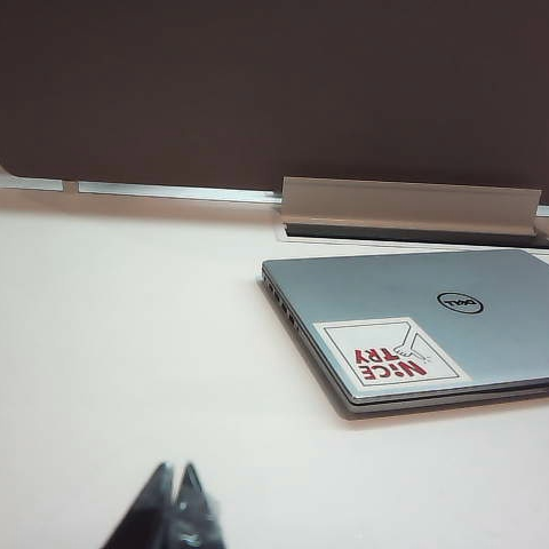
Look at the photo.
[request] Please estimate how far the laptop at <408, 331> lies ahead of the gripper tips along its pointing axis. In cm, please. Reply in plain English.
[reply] Looking down the gripper's axis, the fingertips are behind the laptop at <408, 331> by 30.0 cm.
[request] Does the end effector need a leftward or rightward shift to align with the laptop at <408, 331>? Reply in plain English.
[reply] To center on the laptop at <408, 331>, the arm must translate right.
